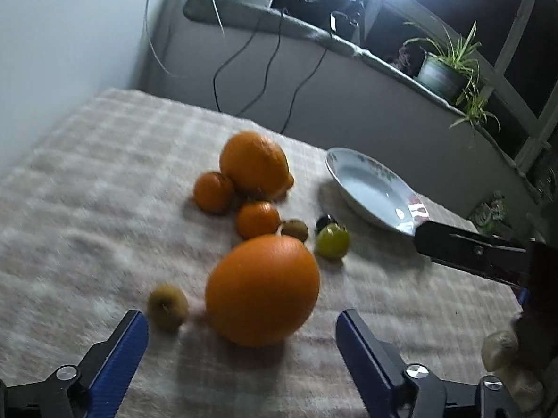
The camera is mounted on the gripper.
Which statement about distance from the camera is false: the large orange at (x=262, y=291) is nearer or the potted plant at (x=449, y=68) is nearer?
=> the potted plant is nearer
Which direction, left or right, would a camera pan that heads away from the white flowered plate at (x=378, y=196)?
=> left
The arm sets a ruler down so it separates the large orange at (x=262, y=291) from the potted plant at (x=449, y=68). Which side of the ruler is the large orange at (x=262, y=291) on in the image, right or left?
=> left
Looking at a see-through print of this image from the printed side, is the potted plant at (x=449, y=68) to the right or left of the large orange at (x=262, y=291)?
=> right
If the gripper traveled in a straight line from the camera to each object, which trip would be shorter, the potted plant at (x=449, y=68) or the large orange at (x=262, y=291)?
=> the large orange
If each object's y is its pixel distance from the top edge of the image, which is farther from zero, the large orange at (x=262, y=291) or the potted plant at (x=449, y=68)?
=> the large orange
